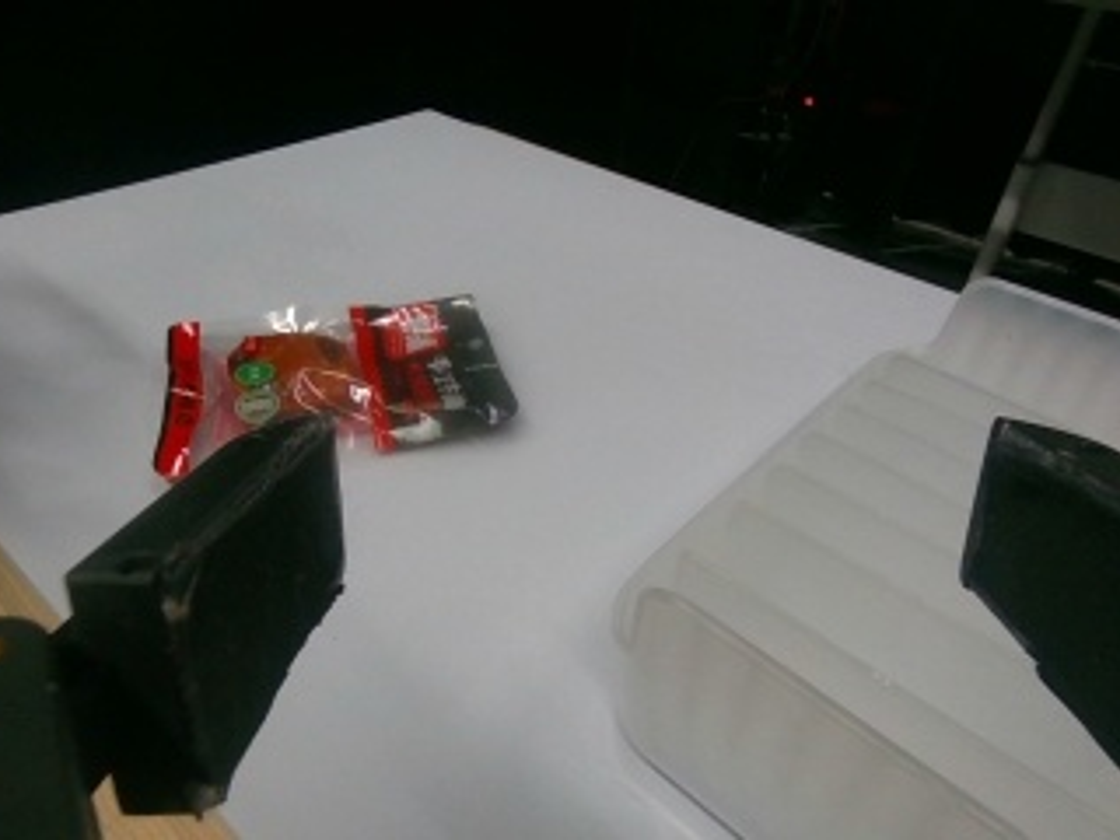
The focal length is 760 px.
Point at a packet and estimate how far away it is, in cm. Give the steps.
Pixel: (393, 365)
Endpoints: (165, 402), (494, 359)
Size in pixels = √((494 − 165)² + (402 − 359)²) = 332 px
Actual size ≈ 15.1 cm
Distance from the camera = focal length × actual size ÷ size in pixels = 760 × 15.1 ÷ 332 = 34.6 cm
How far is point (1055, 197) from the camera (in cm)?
151.2
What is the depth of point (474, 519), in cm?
31.8
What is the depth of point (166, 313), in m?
0.432
